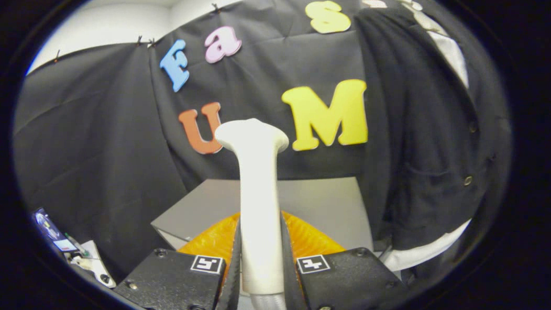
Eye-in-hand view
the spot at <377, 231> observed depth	27.9 centimeters
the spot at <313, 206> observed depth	35.8 centimeters
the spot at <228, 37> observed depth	58.0 centimeters
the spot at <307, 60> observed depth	57.4 centimeters
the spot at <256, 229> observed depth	10.6 centimeters
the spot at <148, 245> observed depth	58.5 centimeters
